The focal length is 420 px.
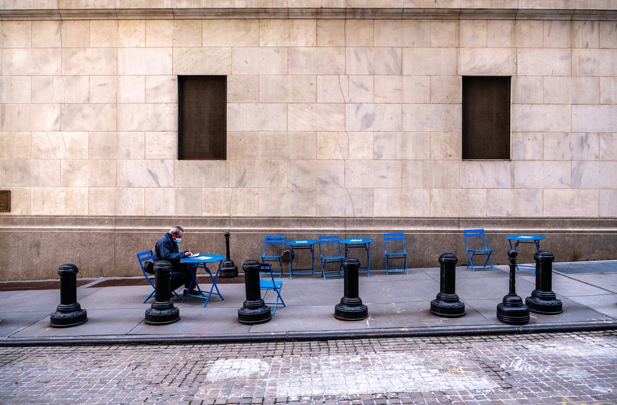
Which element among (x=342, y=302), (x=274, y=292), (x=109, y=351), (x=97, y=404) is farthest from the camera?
(x=274, y=292)

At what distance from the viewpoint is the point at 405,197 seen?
10766 millimetres

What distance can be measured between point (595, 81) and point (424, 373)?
9.97m

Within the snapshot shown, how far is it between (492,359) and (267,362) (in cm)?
278

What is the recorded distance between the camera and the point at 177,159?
1070 cm

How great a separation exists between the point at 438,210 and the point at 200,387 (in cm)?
792

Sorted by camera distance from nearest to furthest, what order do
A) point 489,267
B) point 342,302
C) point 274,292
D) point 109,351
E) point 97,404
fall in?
point 97,404 < point 109,351 < point 342,302 < point 274,292 < point 489,267

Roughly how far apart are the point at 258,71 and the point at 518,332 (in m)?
8.22

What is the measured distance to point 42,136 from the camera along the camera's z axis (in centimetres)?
1069

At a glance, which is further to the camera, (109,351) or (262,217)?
(262,217)

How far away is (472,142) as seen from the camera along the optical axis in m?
10.9

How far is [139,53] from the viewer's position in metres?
10.7

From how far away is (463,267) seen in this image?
10641 millimetres

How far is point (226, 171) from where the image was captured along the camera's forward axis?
10.7 metres

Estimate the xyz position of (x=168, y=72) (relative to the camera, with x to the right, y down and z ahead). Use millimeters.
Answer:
(-3595, -3326, 10680)

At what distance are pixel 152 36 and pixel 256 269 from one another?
735 centimetres

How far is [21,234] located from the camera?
34.7 feet

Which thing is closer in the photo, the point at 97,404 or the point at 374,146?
the point at 97,404

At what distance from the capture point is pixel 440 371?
15.8ft

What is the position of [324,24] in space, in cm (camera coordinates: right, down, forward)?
(40, -456, 1067)

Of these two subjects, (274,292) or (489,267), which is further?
(489,267)

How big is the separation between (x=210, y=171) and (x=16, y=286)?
5.22 meters

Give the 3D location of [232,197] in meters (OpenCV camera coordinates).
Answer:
(-1.96, -0.12, 10.73)
